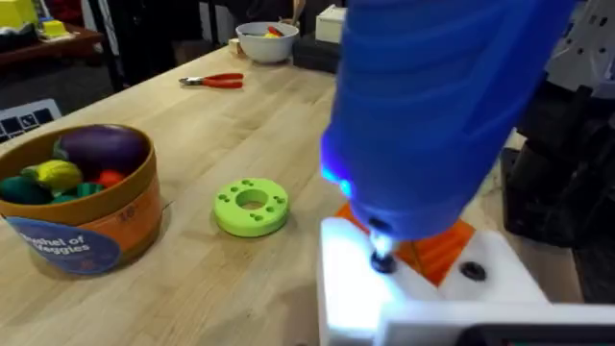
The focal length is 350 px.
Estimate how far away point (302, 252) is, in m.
0.373
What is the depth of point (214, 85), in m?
0.729
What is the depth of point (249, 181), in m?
0.436
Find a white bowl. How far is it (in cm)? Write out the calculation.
Pixel: (267, 40)
Endpoints: (239, 42), (293, 42)
Size in the image = 293 - 239 = 54 px
Actual size ≈ 12.6 cm
Depth = focal length · actual size / size in the image = 350 · 12.6 / 54 = 81.7 cm
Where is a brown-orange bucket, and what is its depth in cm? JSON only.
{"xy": [66, 231], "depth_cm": 29.0}
